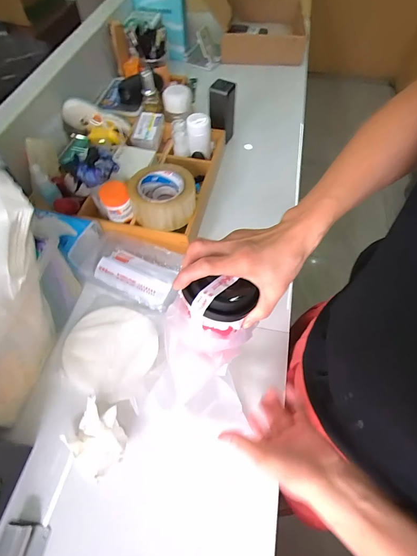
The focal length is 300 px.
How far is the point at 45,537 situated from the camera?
358mm

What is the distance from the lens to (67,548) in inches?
13.89

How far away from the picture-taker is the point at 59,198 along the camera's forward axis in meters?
0.557

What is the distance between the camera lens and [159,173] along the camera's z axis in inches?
22.27

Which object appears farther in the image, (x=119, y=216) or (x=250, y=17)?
(x=250, y=17)

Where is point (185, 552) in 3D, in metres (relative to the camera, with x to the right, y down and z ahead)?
(-0.029, 0.346, 0.360)

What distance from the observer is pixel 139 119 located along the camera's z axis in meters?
0.711

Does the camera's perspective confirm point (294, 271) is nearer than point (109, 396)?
Yes

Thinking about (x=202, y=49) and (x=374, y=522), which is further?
(x=202, y=49)

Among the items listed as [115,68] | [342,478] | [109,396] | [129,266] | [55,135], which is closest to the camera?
[342,478]

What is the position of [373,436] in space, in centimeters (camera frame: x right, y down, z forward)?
(14.7, 14.2, 25.7)

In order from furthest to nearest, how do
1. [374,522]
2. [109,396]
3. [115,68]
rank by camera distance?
[115,68] > [109,396] > [374,522]

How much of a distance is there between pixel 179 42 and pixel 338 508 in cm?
117.9

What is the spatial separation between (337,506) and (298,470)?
40mm

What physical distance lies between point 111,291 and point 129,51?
73.5 centimetres

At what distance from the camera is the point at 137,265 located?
55.9cm

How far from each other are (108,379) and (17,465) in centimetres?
15.4

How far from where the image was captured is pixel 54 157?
59.0 cm

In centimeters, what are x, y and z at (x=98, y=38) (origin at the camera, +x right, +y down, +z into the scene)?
(-27.1, -58.8, 76.2)

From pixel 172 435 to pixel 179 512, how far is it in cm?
9.4

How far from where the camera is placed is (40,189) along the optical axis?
53.3 centimetres

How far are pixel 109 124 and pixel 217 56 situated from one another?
1.743 feet

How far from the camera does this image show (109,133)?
0.668 metres
